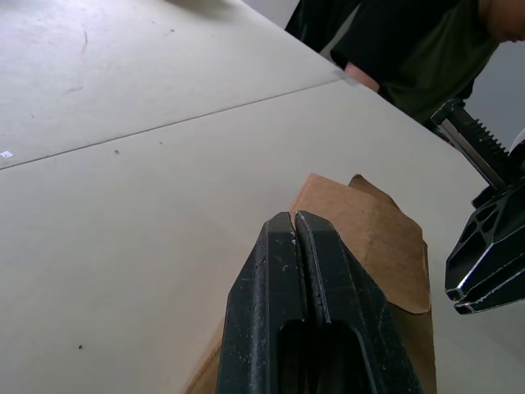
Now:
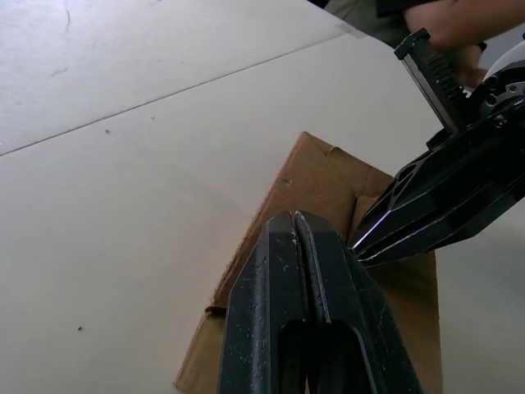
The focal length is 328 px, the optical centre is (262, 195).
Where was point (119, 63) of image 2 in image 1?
[131, 87]
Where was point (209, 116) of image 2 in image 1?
[215, 146]
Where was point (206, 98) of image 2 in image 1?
[213, 128]
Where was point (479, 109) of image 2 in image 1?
moved
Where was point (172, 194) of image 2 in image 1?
[178, 220]
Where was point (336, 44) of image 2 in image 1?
[334, 89]
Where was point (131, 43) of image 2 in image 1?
[144, 69]
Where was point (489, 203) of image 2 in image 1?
moved
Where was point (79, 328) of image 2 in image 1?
[79, 347]
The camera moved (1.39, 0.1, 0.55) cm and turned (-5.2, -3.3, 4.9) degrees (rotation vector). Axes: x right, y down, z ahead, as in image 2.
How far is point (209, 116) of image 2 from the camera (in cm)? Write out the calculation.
Match in image 1: (215, 146)
Lens distortion: small
Without the rotation = (215, 146) rotated by (5.2, 3.3, -4.9) degrees = (228, 119)
Shift in x = 228 - 209 = 19 px
Pixels from centre = 228 - 262 = -34 px
Depth = (focal length × move right - pixels from centre × move ahead) / shift = (328 × 1.39 - (-34) × 0.55) / 19 = (455.92 - (-18.7)) / 19 = 474.62 / 19 = 25.0 cm
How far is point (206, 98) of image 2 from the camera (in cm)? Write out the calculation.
Match in image 1: (213, 128)
Lens distortion: small
Without the rotation = (213, 128) rotated by (5.2, 3.3, -4.9) degrees = (224, 101)
Shift in x = 224 - 206 = 18 px
Pixels from centre = 224 - 262 = -38 px
Depth = (focal length × move right - pixels from centre × move ahead) / shift = (328 × 1.39 - (-38) × 0.55) / 18 = (455.92 - (-20.9)) / 18 = 476.82 / 18 = 26.5 cm
